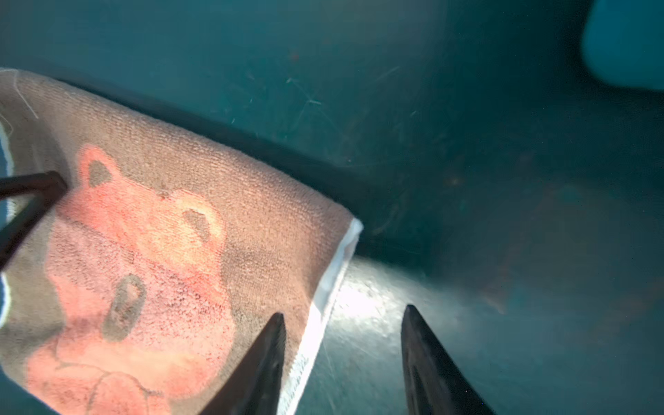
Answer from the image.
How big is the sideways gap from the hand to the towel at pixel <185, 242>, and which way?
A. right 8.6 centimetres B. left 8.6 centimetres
B.
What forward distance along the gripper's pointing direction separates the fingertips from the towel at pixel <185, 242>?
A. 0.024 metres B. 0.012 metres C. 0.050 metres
C.
